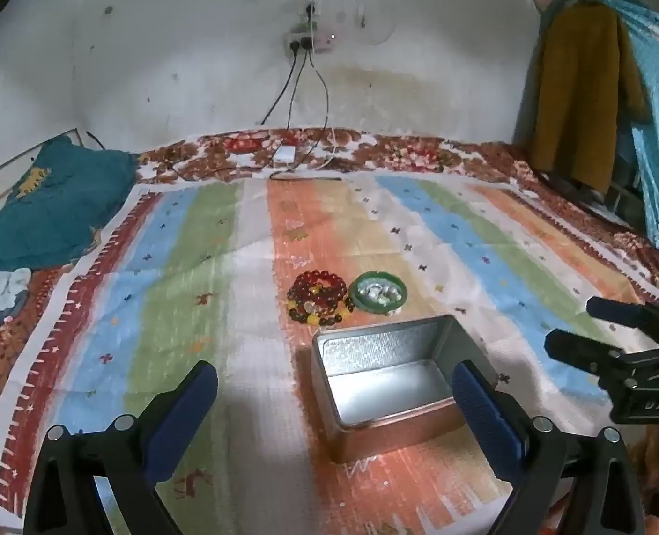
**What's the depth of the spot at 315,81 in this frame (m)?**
0.937 m from the camera.

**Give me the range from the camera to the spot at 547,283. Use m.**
The spot at 547,283 sits about 0.434 m away.

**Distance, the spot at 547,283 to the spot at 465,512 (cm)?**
I get 45.7 cm.

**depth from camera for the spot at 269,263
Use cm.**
The depth is 43.4 cm.

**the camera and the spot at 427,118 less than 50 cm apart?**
no

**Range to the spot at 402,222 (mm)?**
566 mm from the camera.

